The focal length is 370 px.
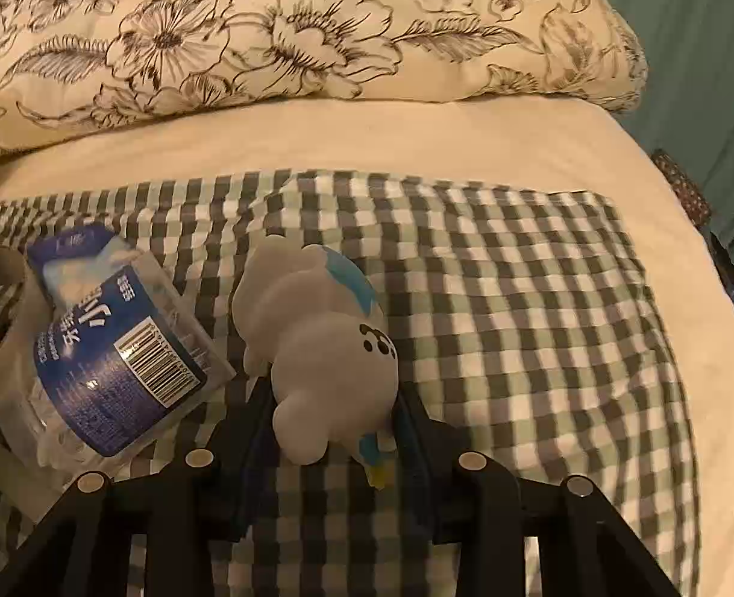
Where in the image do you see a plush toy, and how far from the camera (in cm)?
(317, 333), 10.3 cm

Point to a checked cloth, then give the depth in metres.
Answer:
(517, 310), 0.163 metres

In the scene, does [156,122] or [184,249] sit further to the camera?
[156,122]

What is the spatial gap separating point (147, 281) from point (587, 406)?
17.9 centimetres

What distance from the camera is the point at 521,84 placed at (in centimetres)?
28.5

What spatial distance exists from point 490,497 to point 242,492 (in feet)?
0.166

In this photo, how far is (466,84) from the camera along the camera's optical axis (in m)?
0.271

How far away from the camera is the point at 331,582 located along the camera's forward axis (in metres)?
0.105

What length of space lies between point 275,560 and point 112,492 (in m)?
0.077

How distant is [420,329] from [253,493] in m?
0.102

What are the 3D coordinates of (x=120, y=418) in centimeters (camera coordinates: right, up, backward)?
(-7.8, -3.9, -9.6)

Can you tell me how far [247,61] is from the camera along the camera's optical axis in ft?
0.741

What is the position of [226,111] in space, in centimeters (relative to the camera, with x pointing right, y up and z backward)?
(-11.4, 15.6, -26.5)

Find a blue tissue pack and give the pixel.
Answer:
(76, 249)

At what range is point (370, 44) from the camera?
238 mm

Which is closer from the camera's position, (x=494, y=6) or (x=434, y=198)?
(x=434, y=198)

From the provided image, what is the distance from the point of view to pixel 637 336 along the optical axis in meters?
0.152

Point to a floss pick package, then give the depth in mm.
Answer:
(125, 371), 95 mm

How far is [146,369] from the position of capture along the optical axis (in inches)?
3.90

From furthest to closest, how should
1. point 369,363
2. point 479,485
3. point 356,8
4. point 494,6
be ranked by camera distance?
1. point 494,6
2. point 356,8
3. point 369,363
4. point 479,485

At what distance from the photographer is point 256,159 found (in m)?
0.227
